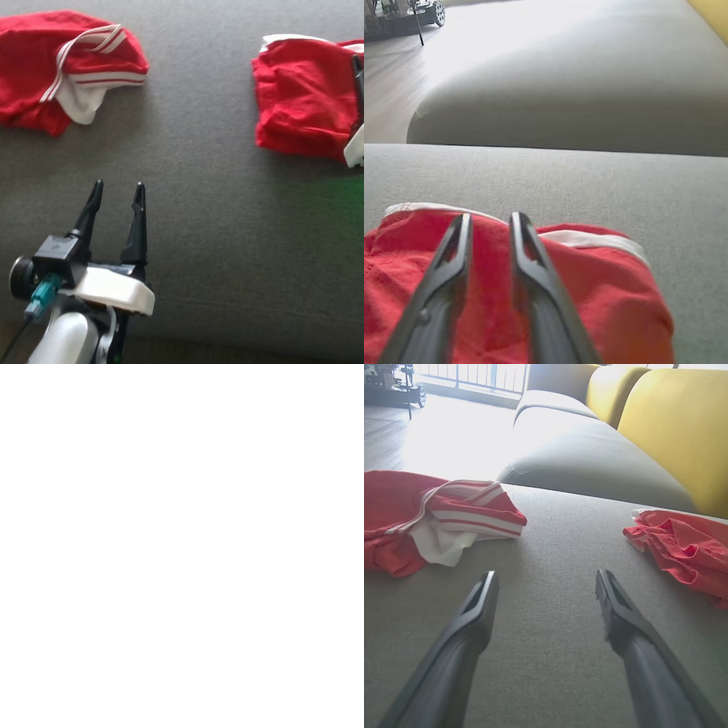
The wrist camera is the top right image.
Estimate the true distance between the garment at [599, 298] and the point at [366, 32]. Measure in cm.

320.7 cm

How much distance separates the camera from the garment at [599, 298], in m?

0.126 m

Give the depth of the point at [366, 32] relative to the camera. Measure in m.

2.565 m

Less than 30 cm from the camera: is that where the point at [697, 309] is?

yes

